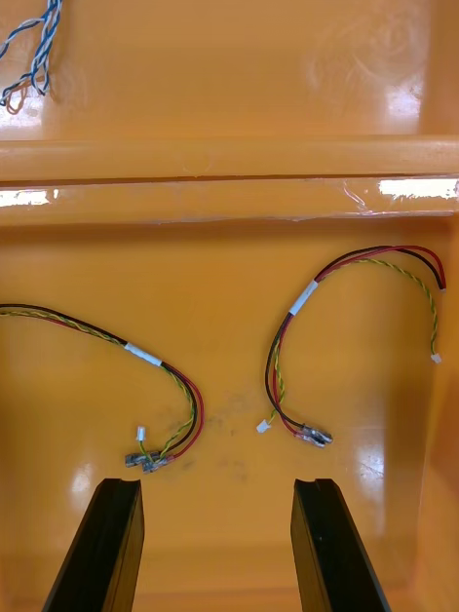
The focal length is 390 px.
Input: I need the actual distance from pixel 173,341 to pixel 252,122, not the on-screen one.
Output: Approximately 13.3 cm
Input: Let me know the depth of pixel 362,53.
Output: Approximately 20.4 cm
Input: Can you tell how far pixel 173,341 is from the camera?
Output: Approximately 23.5 cm
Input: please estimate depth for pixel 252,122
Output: Approximately 20.9 cm
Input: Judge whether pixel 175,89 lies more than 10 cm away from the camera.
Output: Yes
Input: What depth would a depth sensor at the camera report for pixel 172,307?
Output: Approximately 23.0 cm
